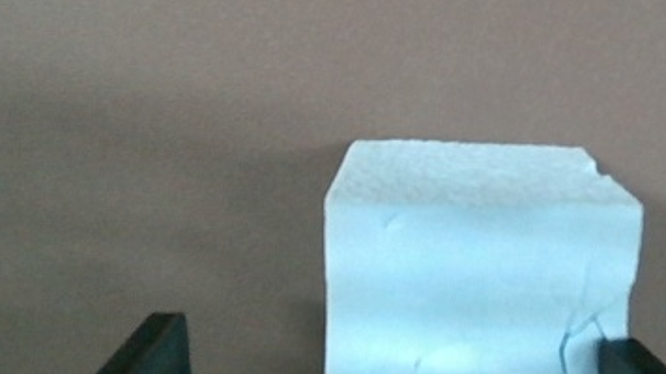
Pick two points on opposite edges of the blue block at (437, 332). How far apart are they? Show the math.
Actual size ≈ 5.5 cm
Edge pixels: (328, 329), (618, 337)
Size in pixels = √((618 − 328)² + (337 − 329)²) = 290 px
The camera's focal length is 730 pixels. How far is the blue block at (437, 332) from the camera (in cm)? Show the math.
Distance from the camera = focal length × actual size ÷ size in pixels = 730 × 5.5 ÷ 290 = 13.8 cm
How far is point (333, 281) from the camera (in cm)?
13.6
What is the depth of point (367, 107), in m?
0.186
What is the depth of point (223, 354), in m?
0.195
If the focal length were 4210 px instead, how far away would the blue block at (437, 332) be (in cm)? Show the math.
Distance from the camera = focal length × actual size ÷ size in pixels = 4210 × 5.5 ÷ 290 = 79.8 cm
